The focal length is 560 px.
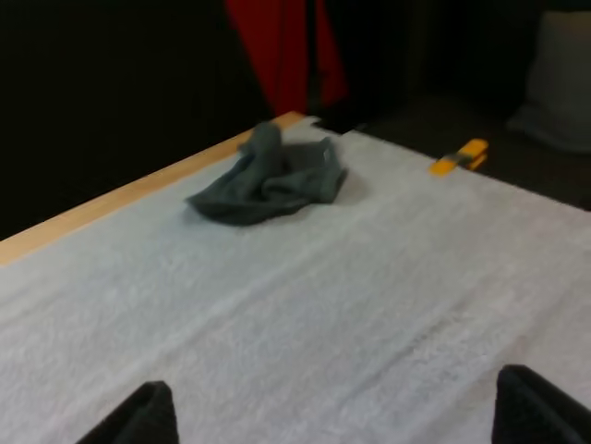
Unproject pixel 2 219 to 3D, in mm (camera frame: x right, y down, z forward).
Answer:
(-421, -17, 783)

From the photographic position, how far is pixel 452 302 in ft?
1.748

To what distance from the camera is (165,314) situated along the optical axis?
53.7 cm

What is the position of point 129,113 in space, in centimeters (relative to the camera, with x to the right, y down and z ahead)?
(-26.5, -17.7, 84.6)

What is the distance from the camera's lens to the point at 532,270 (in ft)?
1.859

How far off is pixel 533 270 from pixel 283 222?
275 mm

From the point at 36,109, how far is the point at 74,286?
1.033 ft

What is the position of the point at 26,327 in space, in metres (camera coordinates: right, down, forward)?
(-0.267, 0.092, 0.540)

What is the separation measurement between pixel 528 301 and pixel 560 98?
2.289 ft

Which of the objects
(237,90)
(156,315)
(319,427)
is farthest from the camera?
(237,90)

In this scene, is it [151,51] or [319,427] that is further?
[151,51]

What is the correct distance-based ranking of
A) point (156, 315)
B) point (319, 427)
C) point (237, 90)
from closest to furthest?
1. point (319, 427)
2. point (156, 315)
3. point (237, 90)

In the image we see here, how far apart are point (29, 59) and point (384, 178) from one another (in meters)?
0.487

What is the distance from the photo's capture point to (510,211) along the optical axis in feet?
2.153

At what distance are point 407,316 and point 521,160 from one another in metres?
0.714

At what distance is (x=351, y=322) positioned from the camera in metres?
0.516

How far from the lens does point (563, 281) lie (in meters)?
0.551

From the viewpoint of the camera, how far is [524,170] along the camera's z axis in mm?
1082

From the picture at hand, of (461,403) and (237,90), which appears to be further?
(237,90)

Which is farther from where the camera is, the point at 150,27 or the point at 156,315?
the point at 150,27

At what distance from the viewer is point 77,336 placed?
0.525 m

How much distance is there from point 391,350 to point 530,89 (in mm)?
851

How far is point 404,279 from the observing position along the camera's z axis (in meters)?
0.562
